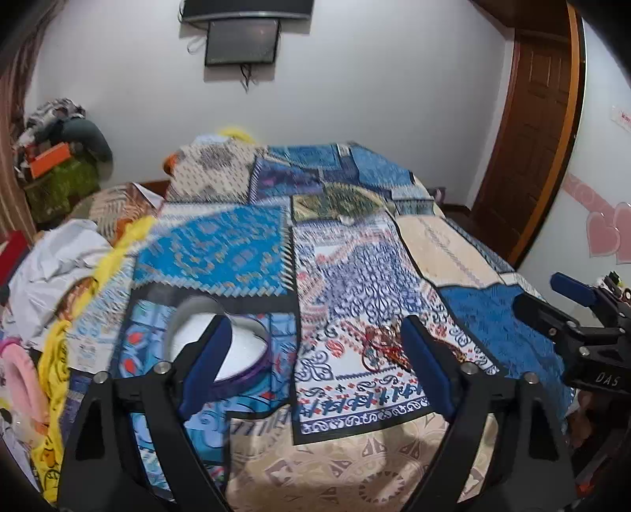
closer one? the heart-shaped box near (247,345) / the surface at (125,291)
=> The heart-shaped box near (247,345) is nearer the lens.
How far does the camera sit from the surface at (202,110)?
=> Roughly 44.6 inches.
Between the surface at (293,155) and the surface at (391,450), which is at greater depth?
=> the surface at (293,155)
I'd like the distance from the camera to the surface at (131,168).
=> It's roughly 47.1 inches from the lens.
